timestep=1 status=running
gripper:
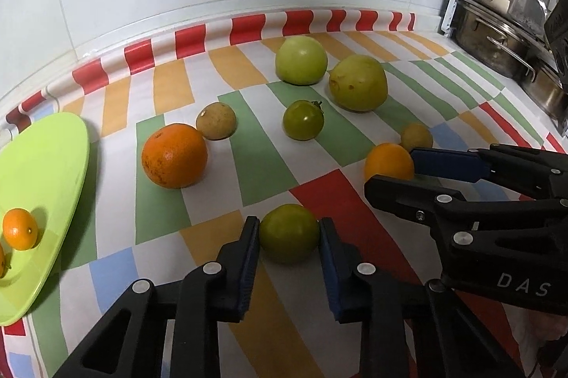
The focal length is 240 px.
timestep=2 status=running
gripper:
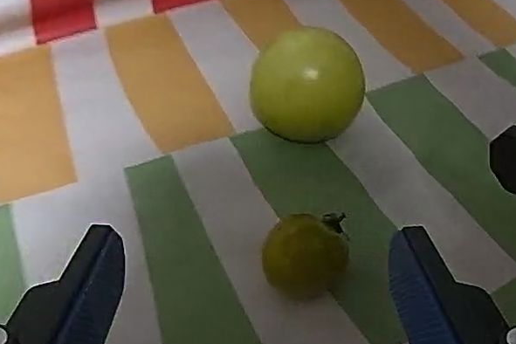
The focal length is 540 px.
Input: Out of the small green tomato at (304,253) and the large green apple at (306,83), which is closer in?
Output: The small green tomato.
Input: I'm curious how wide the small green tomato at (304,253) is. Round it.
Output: It's about 1 in across.
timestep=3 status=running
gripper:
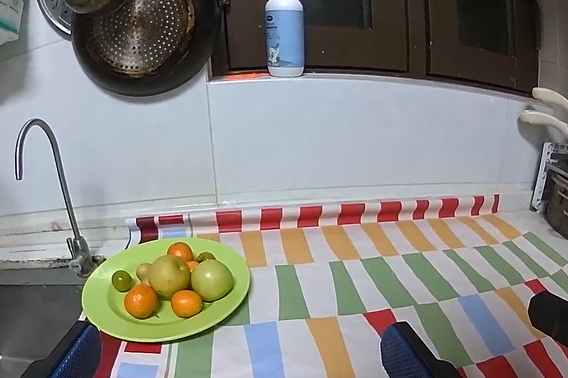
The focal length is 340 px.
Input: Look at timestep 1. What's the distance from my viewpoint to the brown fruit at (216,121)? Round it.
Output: The brown fruit at (216,121) sits about 6 in away.
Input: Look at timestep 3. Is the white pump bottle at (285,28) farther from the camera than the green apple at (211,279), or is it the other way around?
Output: The more distant is the white pump bottle.
